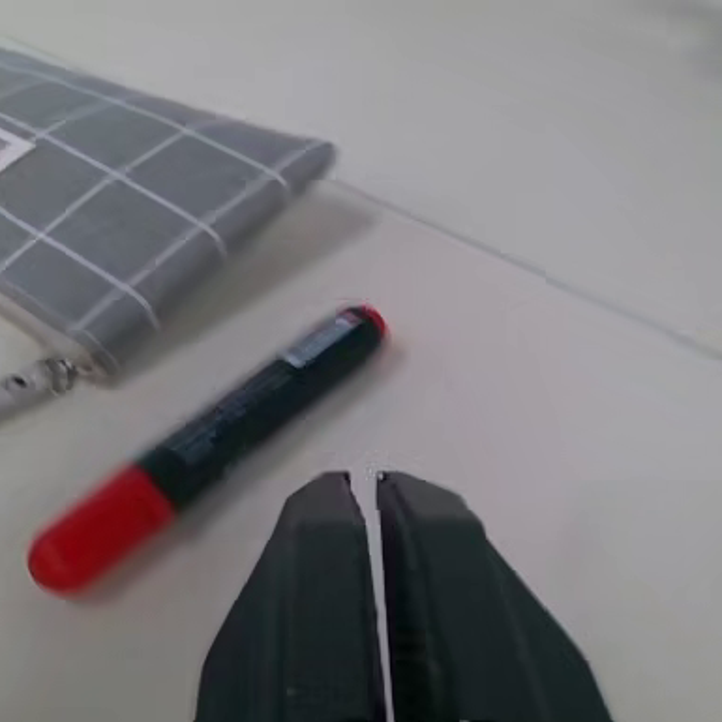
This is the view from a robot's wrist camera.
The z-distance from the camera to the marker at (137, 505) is 17.5 cm.
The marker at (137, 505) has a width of 1.7 cm.
